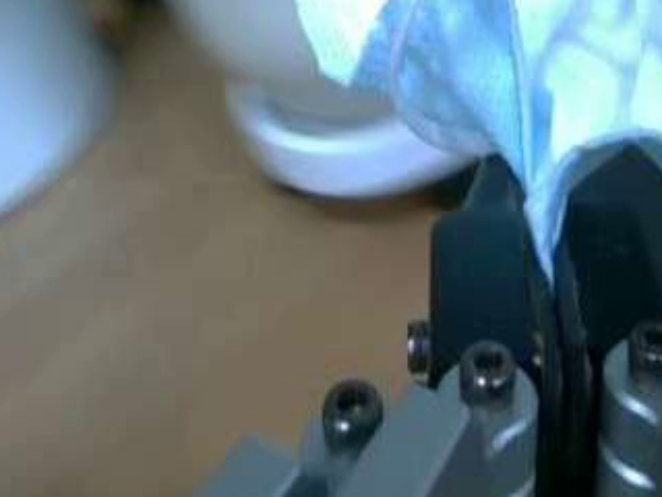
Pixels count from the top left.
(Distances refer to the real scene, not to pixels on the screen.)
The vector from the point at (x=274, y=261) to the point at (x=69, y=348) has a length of 26 centimetres.
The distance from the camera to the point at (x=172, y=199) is 95 centimetres.
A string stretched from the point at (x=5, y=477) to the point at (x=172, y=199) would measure 31 centimetres.
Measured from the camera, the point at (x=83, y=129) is 112 centimetres away.
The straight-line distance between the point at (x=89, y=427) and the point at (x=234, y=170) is 29 centimetres.
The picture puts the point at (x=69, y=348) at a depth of 86 centimetres.
